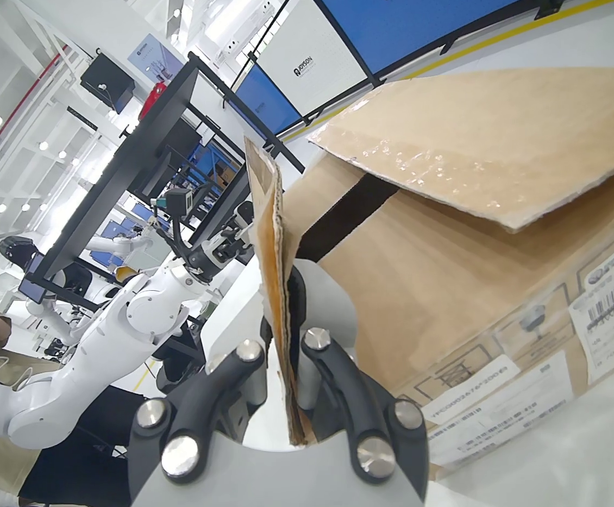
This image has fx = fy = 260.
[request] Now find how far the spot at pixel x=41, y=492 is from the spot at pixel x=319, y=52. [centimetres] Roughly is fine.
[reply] Looks like 359 cm.
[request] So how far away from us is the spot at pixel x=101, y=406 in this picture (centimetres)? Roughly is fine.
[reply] The depth is 69 cm.
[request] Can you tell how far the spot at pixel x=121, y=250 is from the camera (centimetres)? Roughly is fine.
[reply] It's 150 cm away.
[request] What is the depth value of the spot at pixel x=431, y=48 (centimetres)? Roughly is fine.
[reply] About 219 cm from the camera.
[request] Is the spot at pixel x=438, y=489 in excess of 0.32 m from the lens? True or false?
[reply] False.
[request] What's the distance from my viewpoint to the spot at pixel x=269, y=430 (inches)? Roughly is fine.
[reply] Looks like 14 in.
